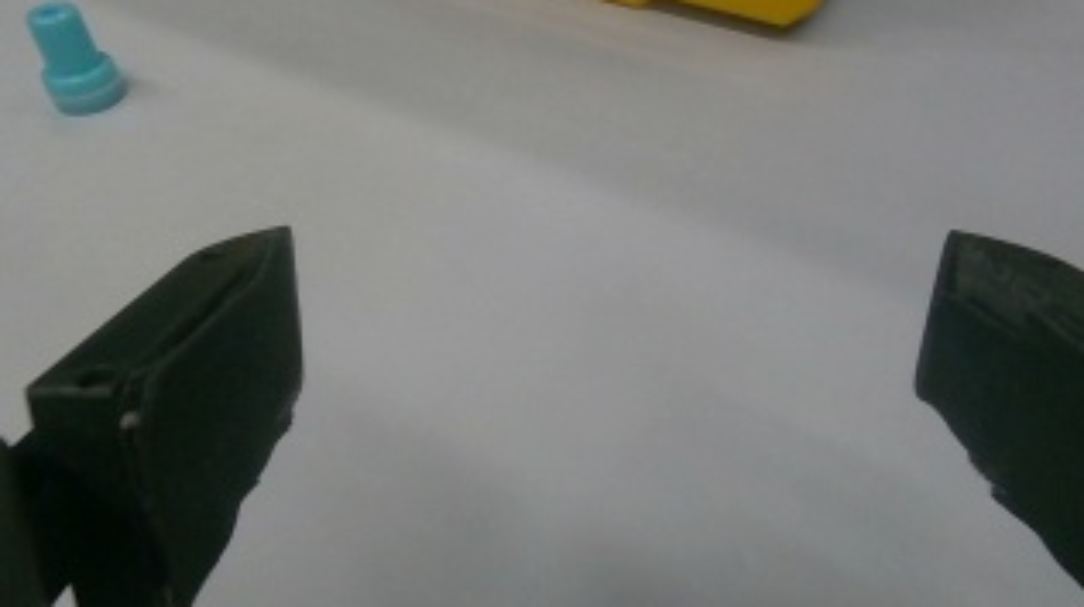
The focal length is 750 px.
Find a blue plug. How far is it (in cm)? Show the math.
Pixel: (84, 80)
Edge pixels: (42, 76), (92, 46)
Span in pixels = sqrt((92 - 42)**2 + (76 - 46)**2) = 58 px
True span ~ 2.2 cm
Depth = focal length * true span / span in pixels = 750 * 2.2 / 58 = 28.4 cm
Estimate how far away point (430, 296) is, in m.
0.214
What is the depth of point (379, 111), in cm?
28.4
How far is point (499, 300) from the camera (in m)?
0.212
